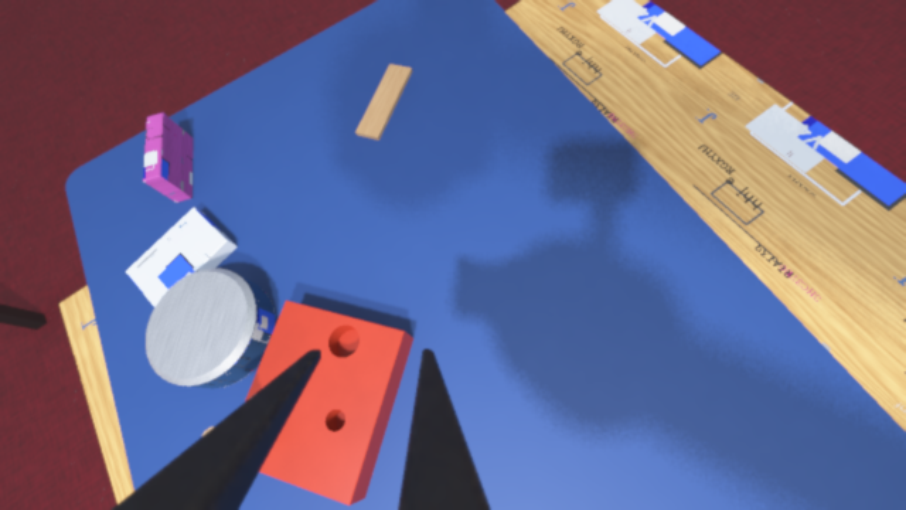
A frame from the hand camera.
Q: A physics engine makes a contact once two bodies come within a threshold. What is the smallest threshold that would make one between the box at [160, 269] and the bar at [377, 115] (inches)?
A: 5.5
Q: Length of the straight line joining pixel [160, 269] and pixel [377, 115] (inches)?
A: 8.7
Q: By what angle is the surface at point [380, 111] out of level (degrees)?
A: 1
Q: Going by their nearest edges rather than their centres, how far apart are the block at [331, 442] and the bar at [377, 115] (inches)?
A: 6.3
